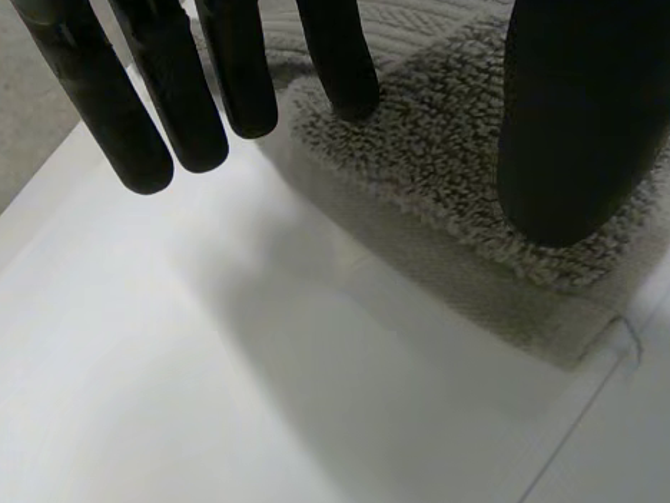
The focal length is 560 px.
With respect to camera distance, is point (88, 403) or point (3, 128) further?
point (3, 128)

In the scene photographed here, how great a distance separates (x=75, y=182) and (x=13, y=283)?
91 mm

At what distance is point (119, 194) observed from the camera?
12.57 inches

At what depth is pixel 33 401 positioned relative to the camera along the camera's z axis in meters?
0.249

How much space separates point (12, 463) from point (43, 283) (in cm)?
12.3

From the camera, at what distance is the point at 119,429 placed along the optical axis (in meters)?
0.197

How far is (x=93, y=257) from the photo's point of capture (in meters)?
0.296

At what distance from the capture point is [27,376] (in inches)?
10.48

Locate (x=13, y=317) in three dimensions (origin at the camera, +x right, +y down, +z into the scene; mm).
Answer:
(-190, 39, 325)

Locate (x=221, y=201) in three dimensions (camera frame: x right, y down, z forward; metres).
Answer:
(-0.048, -0.021, 0.236)

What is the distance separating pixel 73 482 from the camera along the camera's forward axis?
19.8cm

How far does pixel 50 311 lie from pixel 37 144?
0.967ft

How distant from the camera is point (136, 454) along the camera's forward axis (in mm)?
184

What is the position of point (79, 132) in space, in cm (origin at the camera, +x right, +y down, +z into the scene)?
(-23.6, -11.0, 50.4)

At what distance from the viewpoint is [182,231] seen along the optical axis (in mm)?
245

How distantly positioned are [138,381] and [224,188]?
0.087 m

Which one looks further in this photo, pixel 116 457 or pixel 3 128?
pixel 3 128

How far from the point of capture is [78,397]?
0.227 meters

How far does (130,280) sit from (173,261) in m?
0.031

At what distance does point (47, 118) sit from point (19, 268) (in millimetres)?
212
